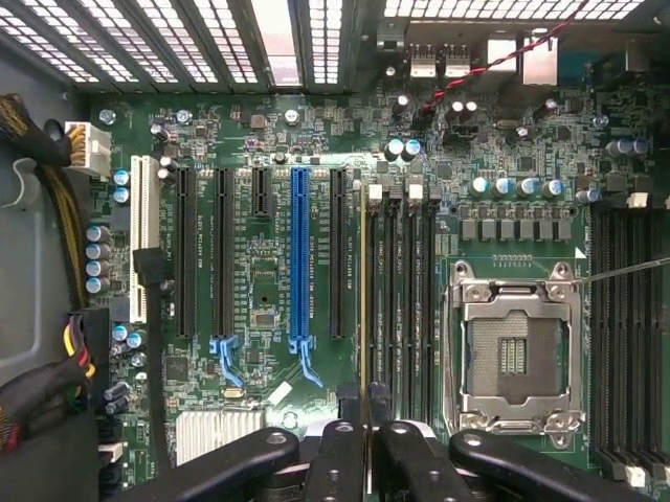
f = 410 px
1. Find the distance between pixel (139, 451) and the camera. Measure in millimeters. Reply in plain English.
Pixel (139, 451) sits about 225 mm away.
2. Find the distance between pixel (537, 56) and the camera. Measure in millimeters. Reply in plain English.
Pixel (537, 56) sits about 199 mm away.
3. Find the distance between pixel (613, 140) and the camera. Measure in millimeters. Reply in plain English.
Pixel (613, 140) sits about 228 mm away.
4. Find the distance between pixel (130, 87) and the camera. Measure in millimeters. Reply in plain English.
Pixel (130, 87) sits about 218 mm away.
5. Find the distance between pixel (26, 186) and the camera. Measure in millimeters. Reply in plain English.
Pixel (26, 186) sits about 177 mm away.
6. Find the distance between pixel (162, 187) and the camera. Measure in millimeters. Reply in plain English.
Pixel (162, 187) sits about 225 mm away.
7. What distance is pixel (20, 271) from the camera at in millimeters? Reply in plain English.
The camera is 186 mm from pixel (20, 271).
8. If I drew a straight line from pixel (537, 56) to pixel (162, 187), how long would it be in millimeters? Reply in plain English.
roughly 204 mm
